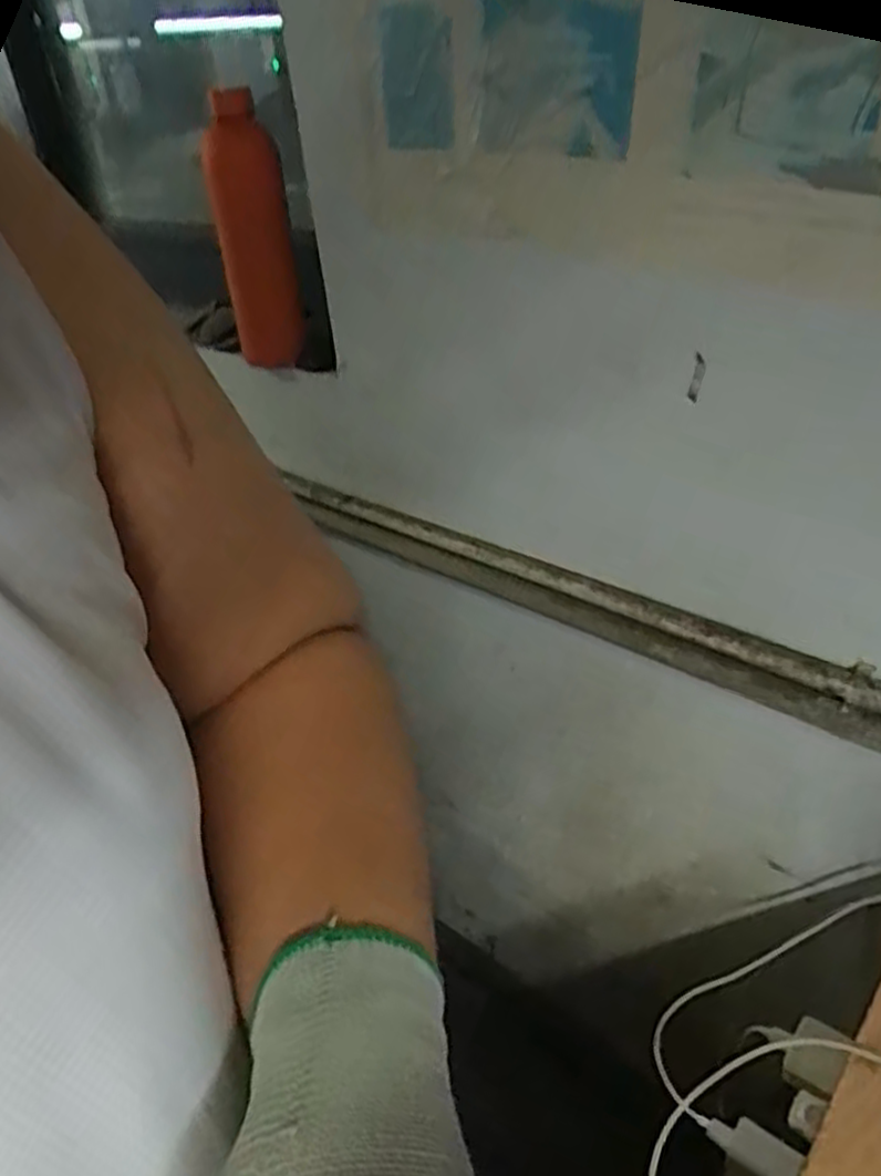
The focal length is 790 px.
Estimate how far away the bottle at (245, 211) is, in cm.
80.3
